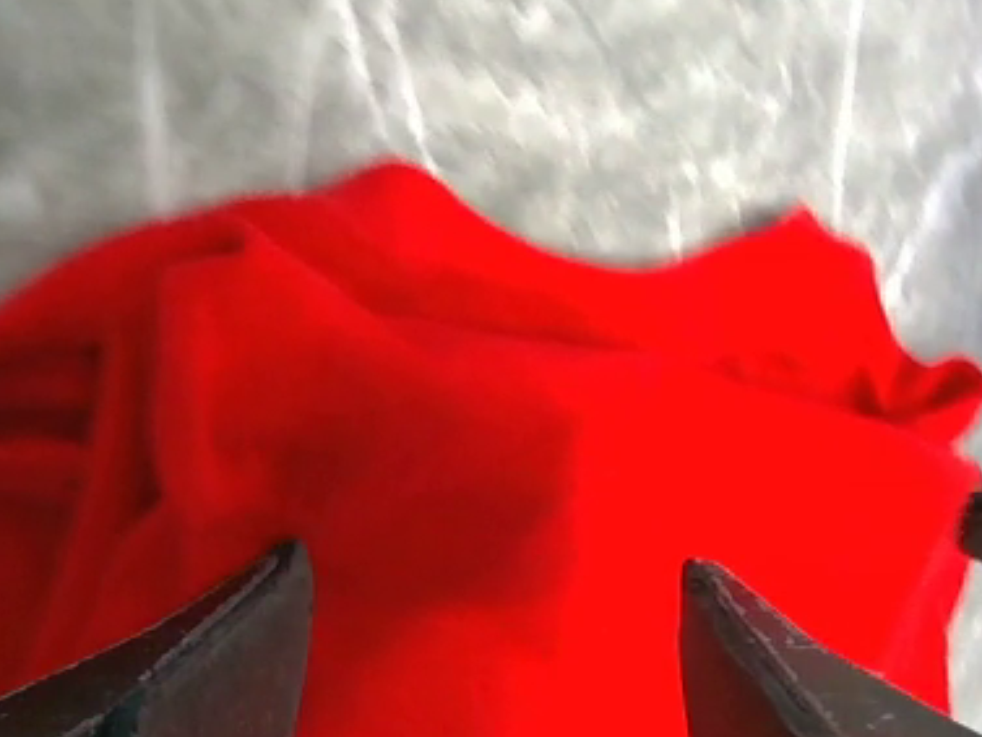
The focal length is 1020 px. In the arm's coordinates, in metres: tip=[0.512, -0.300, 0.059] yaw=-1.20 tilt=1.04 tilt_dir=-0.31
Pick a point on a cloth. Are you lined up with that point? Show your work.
Cloth: pixel (498, 431)
Going straight down, the gripper lands at: (368, 545)
Error right in the image ≈ 0.023 m
Error up in the image ≈ 0.018 m
Image right, in the arm's axes = (cos(yaw), sin(yaw)) = (cos(-1.20), sin(-1.20)) = (0.362, -0.932)
Image up, in the arm's axes = (-sin(yaw), cos(yaw)) = (0.932, 0.362)
Move = error right × image right + error up × image up = 0.023 × (0.362, -0.932) + 0.018 × (0.932, 0.362) = (0.025, -0.015) m
New position = tip + move = (0.512, -0.300) + (0.025, -0.015) = (0.537, -0.315) m
Distance to move = √(0.025² + (-0.015)²) = 0.029 m
Lined up (within 0.02 m)? 0.029 ≥ 0.02, so no
